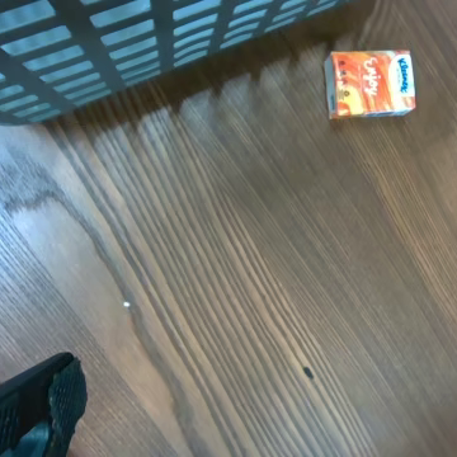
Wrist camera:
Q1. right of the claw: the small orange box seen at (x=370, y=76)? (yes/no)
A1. yes

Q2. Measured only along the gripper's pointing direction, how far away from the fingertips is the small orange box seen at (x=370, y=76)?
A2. 30 centimeters

